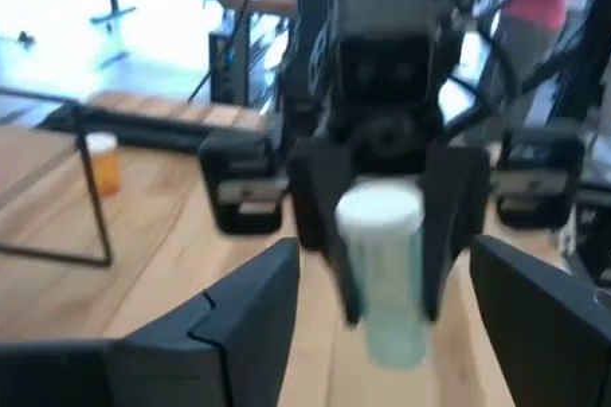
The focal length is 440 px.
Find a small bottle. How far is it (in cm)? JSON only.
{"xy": [380, 207], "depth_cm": 13.5}
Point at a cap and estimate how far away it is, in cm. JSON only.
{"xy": [102, 141], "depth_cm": 52.0}
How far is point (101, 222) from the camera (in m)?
0.41
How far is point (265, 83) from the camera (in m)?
2.54
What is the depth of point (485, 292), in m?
0.10
